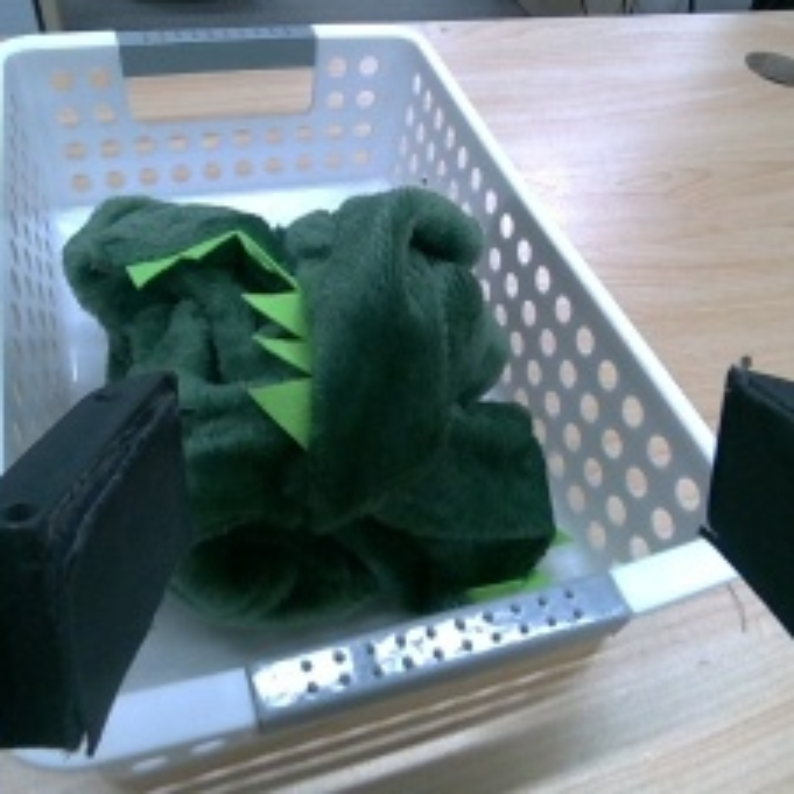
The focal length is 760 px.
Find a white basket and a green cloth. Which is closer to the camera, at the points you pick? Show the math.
White basket: at (383, 131), depth: about 34.9 cm
Green cloth: at (414, 449), depth: about 16.8 cm
Comparison: 16.8 < 34.9
Answer: green cloth
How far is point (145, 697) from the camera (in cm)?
13.7
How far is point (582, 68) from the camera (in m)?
0.481
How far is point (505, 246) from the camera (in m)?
0.266
